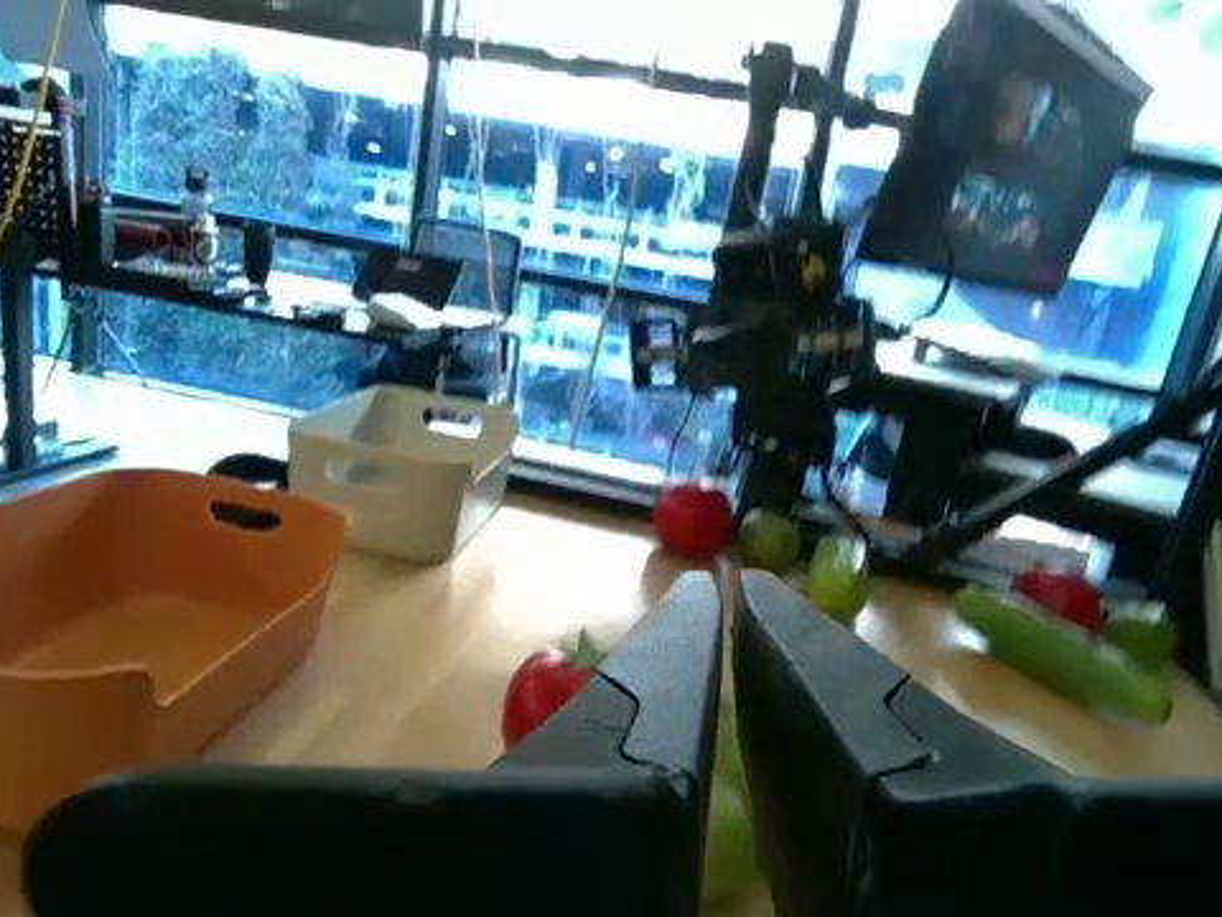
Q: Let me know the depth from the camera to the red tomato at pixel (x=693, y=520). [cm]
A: 69.9
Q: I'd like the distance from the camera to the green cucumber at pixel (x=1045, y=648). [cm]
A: 57.4
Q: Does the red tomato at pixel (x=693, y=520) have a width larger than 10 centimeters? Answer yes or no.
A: no
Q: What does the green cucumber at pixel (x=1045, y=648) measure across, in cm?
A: 4.4
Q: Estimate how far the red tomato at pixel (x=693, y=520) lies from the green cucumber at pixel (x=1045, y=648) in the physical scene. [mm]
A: 281
